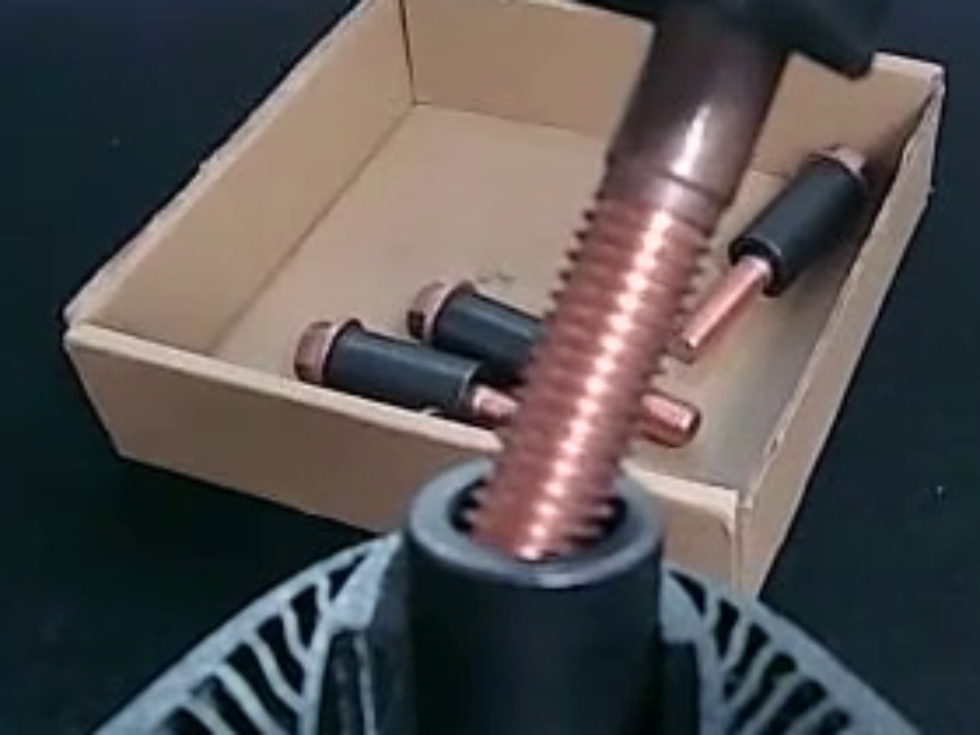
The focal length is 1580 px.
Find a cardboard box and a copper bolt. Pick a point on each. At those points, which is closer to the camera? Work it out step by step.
Cardboard box: pixel (425, 152), depth ≈ 45.4 cm
Copper bolt: pixel (705, 85), depth ≈ 11.8 cm
Depths: 11.8 < 45.4
Closer to the camera: copper bolt
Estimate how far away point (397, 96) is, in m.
0.460
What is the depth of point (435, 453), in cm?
32.1
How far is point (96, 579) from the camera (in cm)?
35.4
